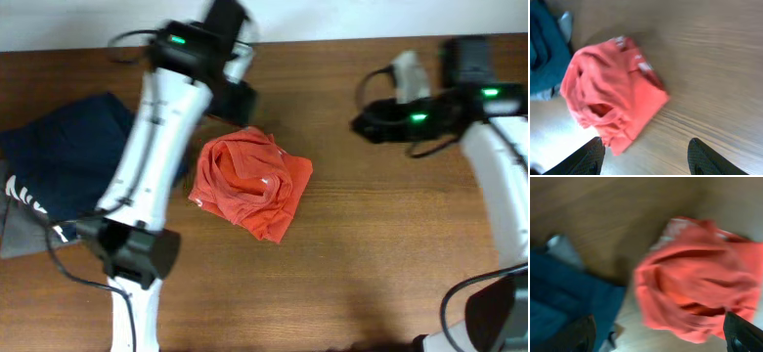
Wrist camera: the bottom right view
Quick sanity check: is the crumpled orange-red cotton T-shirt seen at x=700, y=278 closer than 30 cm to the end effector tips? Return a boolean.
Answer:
True
